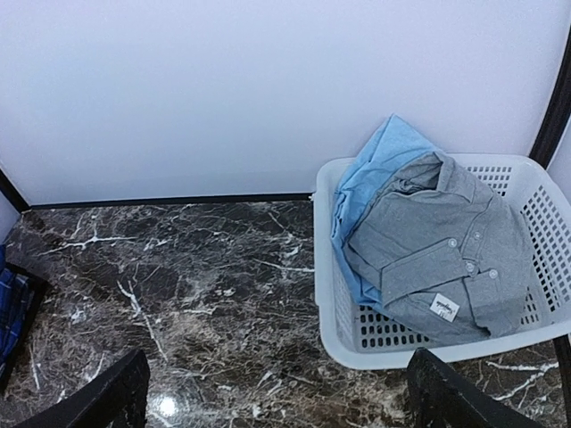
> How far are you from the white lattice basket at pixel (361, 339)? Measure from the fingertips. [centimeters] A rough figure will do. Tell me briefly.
The fingertips are 27 cm from the white lattice basket.
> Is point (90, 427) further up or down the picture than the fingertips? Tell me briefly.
In the picture, point (90, 427) appears further down.
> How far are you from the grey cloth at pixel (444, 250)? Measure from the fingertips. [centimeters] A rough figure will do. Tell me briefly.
The fingertips are 32 cm from the grey cloth.
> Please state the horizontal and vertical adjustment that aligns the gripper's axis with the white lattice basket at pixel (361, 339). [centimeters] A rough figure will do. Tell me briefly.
Move 10 cm right and 19 cm down.
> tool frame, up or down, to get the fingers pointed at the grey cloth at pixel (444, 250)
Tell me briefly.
Go down.
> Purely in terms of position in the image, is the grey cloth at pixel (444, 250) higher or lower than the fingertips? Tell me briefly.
In the image, the grey cloth at pixel (444, 250) appears higher than the fingertips.
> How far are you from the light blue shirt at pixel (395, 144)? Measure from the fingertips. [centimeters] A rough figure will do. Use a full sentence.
The fingertips are 32 cm from the light blue shirt at pixel (395, 144).
